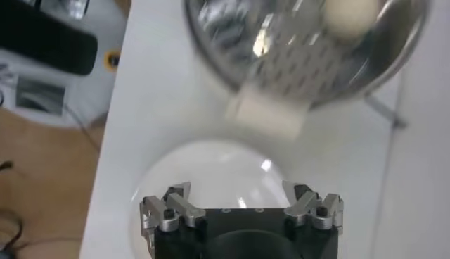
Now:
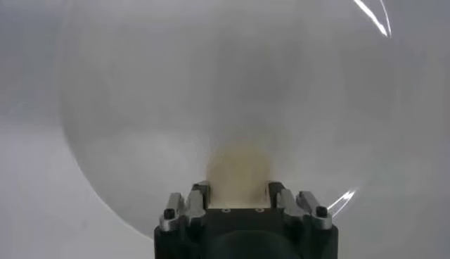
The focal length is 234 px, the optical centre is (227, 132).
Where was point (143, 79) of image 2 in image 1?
hidden
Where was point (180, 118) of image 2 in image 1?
hidden
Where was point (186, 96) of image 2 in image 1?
hidden
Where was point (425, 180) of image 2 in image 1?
out of view
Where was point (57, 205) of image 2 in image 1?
out of view
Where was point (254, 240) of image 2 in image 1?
on the gripper
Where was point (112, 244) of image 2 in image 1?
out of view
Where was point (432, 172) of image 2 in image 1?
out of view
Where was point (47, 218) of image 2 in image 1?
out of view
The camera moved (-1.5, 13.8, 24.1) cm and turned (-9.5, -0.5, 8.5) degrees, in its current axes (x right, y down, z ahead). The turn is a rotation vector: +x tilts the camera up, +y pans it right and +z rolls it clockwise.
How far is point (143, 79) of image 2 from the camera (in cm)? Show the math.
Same point in image 1: hidden, so can't triangulate
Estimated depth ≈ 21.7 cm
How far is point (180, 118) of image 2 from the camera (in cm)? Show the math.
Same point in image 1: hidden, so can't triangulate
Estimated depth ≈ 22.7 cm
